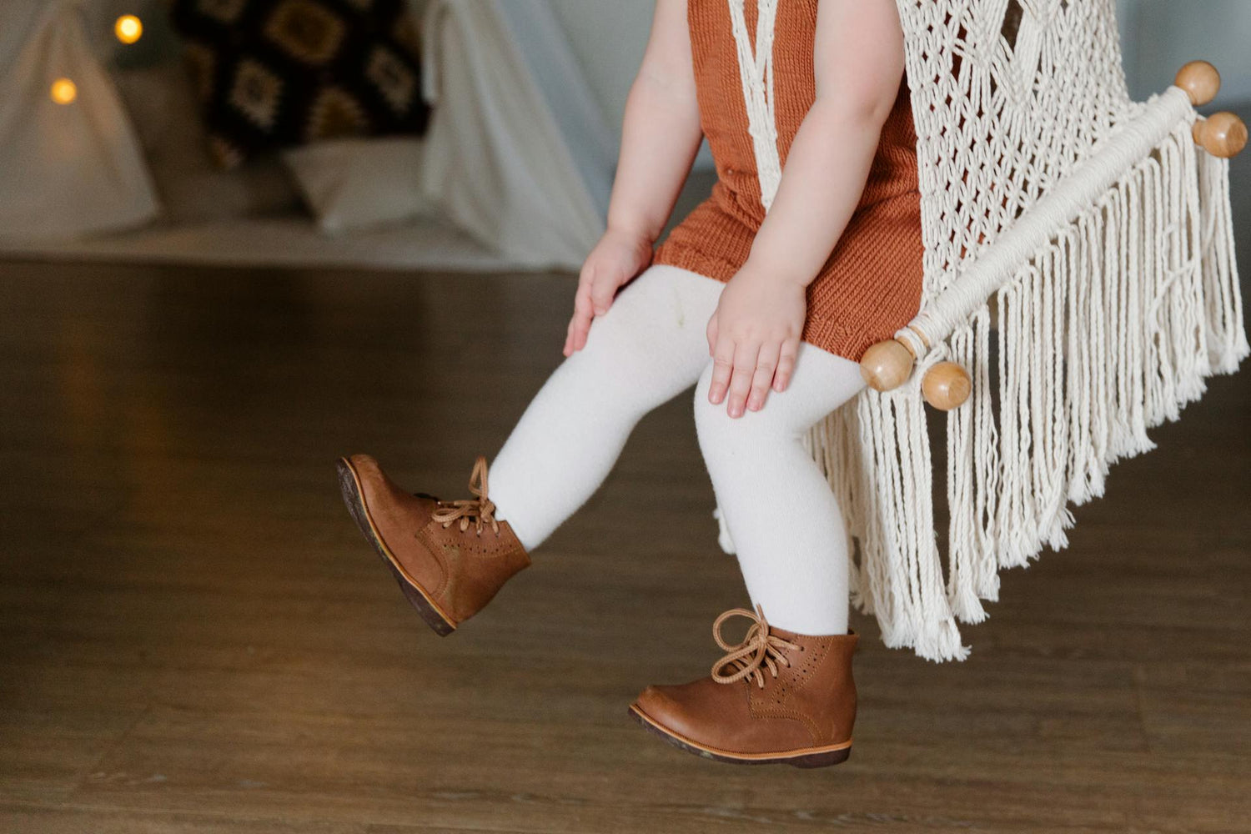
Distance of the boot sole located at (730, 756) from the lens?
1.30m
